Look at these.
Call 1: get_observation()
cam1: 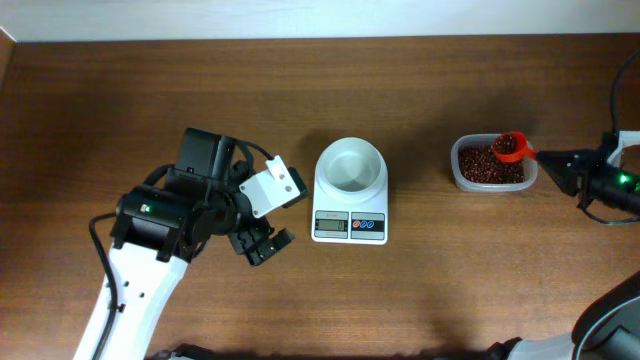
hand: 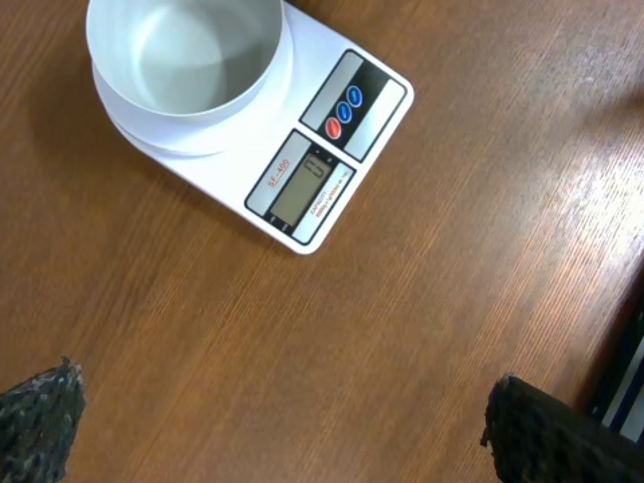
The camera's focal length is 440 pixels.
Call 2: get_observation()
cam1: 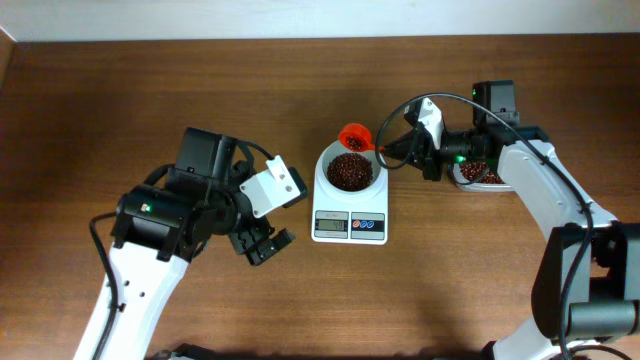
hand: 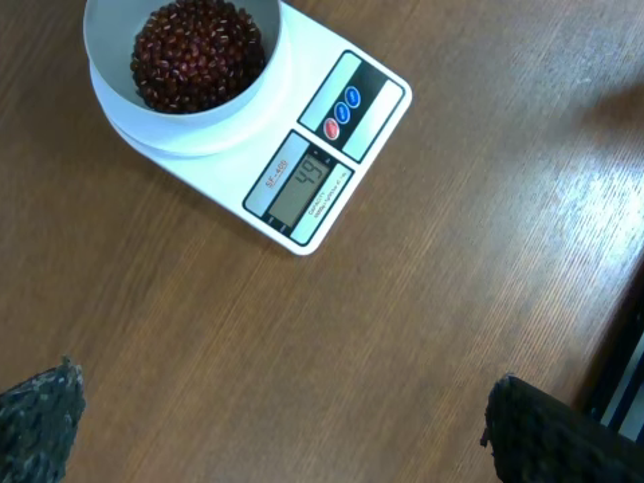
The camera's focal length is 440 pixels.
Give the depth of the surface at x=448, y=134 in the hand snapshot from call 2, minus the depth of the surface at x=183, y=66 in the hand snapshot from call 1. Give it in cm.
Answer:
4.7
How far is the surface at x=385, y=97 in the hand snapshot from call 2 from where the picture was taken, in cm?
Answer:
32.8
